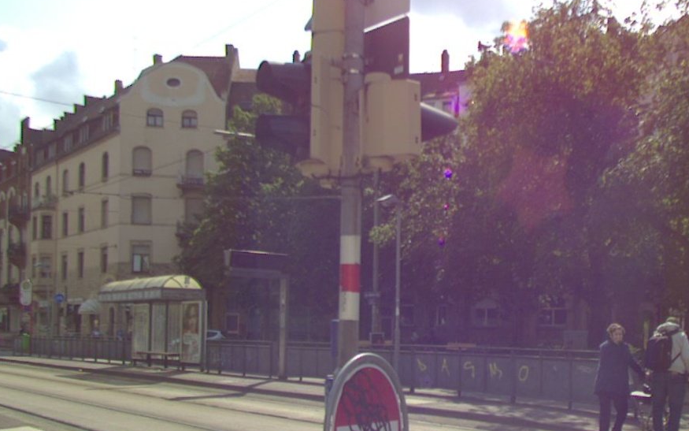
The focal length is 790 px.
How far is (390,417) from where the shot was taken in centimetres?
1340

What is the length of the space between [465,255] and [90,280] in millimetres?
43076

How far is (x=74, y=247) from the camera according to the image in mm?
65582

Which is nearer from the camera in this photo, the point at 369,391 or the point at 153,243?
the point at 369,391

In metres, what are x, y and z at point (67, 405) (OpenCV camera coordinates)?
(-5.40, 3.63, 15.72)

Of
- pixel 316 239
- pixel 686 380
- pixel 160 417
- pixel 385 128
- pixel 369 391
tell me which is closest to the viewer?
pixel 385 128

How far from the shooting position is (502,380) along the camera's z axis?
14.3m

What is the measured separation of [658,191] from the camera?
17.6 meters

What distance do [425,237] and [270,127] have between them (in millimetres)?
23950

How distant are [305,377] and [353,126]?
52.5 feet

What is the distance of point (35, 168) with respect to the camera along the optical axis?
7605 cm

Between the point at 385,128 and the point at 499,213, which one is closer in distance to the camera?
the point at 385,128

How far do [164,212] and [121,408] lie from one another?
44.6 meters

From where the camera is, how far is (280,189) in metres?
45.6

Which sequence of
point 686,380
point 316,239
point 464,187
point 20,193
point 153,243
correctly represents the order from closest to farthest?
1. point 686,380
2. point 464,187
3. point 316,239
4. point 153,243
5. point 20,193

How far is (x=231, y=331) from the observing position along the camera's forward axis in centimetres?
5756

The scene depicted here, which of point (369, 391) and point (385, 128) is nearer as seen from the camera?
point (385, 128)

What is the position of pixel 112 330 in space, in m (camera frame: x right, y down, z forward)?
(-16.68, 8.19, 58.39)

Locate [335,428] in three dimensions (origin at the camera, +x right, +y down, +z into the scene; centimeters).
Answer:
(-14, 314, 1180)

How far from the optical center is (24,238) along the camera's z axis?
77.6 meters

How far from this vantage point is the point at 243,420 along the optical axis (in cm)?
1282

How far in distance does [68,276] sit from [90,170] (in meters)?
8.90

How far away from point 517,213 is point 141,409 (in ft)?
50.2
